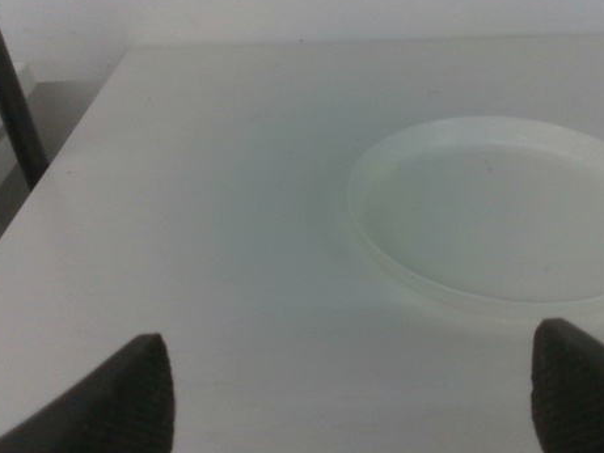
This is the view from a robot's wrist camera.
Question: Suppose you stand behind the camera facing the same way. Which shoulder, right or left, is the white dish near (514, 216) farther from?
Answer: left

Question: Rotate the picture 90 degrees clockwise: which edge, bottom or top, is the white dish near (514, 216) now closer to?
Answer: bottom

